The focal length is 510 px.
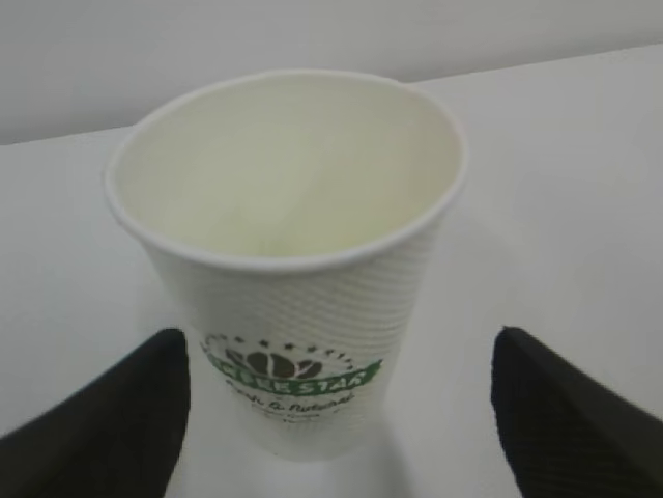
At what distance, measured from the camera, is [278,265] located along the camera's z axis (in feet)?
0.332

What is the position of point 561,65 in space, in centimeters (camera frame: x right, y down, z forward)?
(20.4, -14.7, 45.6)

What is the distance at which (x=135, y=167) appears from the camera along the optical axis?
0.441 ft

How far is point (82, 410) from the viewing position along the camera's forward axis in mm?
79

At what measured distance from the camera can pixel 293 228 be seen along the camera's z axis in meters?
0.196

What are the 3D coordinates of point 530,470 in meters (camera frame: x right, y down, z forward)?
(0.035, 0.042, 0.092)

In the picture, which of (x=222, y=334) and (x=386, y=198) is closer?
(x=222, y=334)

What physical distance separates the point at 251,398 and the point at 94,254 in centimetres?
16.1

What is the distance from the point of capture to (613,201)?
31.0cm

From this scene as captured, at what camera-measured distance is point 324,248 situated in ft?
0.653

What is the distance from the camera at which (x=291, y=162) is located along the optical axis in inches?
7.07

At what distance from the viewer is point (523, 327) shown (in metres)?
0.240

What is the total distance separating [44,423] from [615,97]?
45.1 cm

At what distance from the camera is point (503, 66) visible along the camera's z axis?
0.477 metres

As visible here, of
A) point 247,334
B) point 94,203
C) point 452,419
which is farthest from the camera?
point 94,203

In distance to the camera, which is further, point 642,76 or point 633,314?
point 642,76

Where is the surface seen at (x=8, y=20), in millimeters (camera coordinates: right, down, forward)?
(-211, -138, 335)

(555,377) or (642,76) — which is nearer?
(555,377)

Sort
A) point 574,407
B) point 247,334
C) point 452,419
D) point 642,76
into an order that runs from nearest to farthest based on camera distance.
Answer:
point 574,407 → point 247,334 → point 452,419 → point 642,76

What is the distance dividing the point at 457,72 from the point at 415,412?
1.134 ft

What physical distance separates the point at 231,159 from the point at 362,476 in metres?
0.124

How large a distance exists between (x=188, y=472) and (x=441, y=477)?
9.4 centimetres

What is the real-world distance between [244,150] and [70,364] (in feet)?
0.438
